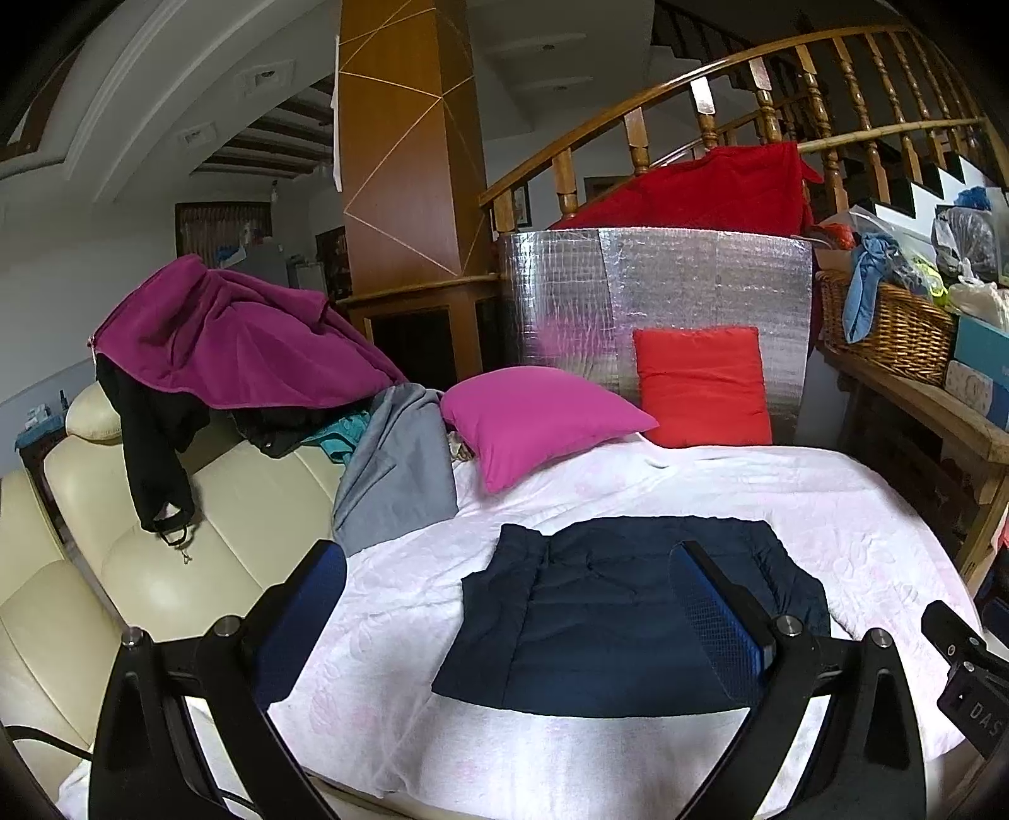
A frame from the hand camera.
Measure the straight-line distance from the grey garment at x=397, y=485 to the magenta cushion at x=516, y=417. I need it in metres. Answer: Just about 0.293 m.
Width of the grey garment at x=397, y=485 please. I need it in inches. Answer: roughly 9.6 in
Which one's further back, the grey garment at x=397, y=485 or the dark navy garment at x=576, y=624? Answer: It would be the grey garment.
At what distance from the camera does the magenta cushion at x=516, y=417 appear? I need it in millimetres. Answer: Estimated at 794 mm.
